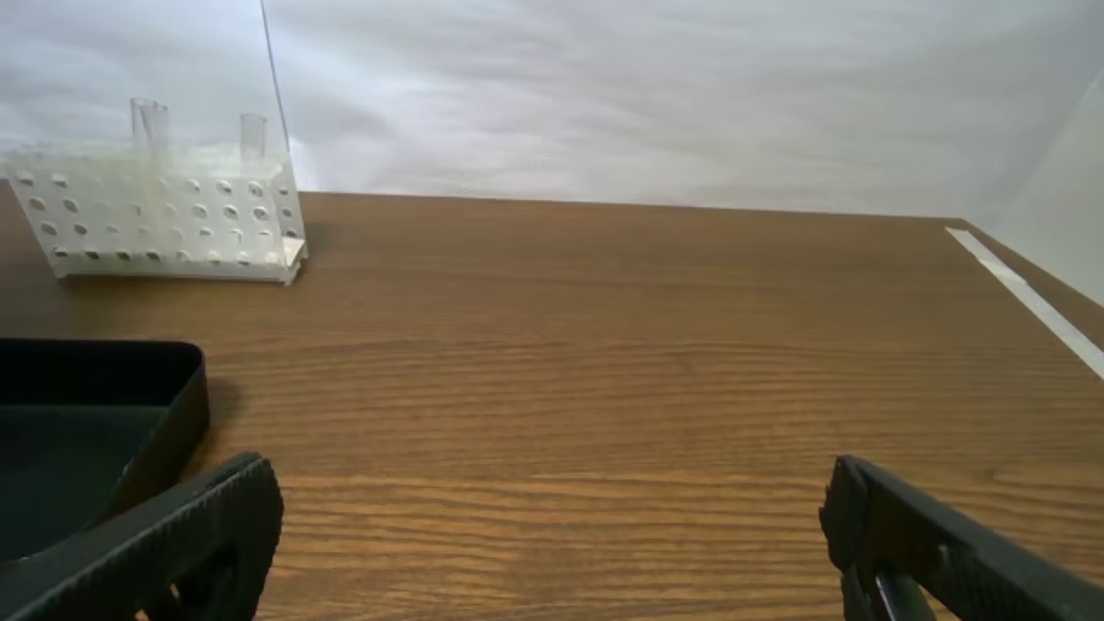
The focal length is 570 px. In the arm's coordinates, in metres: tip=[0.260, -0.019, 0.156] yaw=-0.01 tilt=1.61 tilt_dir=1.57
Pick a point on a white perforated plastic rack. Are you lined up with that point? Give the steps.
White perforated plastic rack: at (147, 207)
Where the gripper would land if lowered straight down: below the image
Offset right in the image ≈ -0.310 m
Offset up in the image ≈ 0.296 m
Image right, in the arm's axes = (cos(yaw), sin(yaw)) = (cos(-0.01), sin(-0.01)) = (1.000, -0.010)
Image up, in the arm's axes = (-sin(yaw), cos(yaw)) = (0.010, 1.000)
Move = offset right × image right + offset up × image up = -0.310 × (1.000, -0.010) + 0.296 × (0.010, 1.000) = (-0.307, 0.299) m
Goal = tip + move = (0.260, -0.019) + (-0.307, 0.299) = (-0.047, 0.280) m
Length of the move = √((-0.307)² + 0.299²) = 0.429 m
Lined up (within 0.02 m)? 0.429 ≥ 0.02, so no
